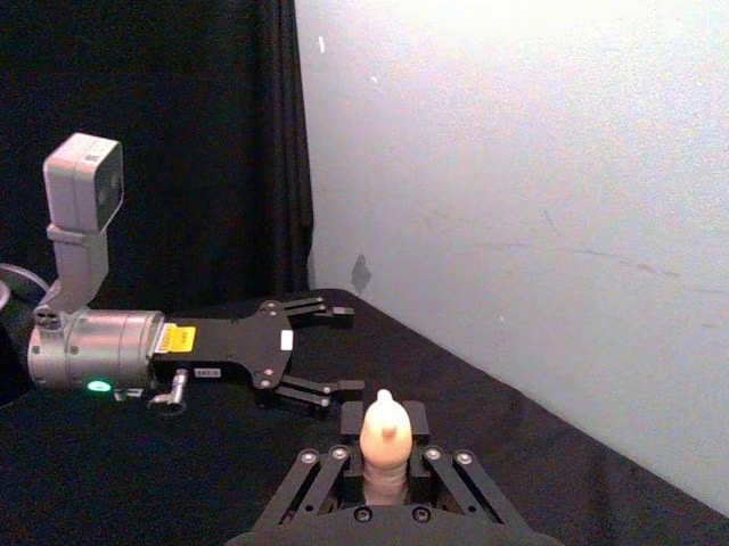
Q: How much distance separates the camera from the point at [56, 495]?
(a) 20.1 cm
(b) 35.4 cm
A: b
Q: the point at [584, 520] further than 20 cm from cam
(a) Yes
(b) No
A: a
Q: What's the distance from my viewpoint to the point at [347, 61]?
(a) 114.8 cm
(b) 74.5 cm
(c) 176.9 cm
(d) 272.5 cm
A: b
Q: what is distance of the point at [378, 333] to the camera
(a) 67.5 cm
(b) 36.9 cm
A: a
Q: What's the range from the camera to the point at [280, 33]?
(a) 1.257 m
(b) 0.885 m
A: b
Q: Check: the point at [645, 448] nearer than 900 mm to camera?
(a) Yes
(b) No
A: a
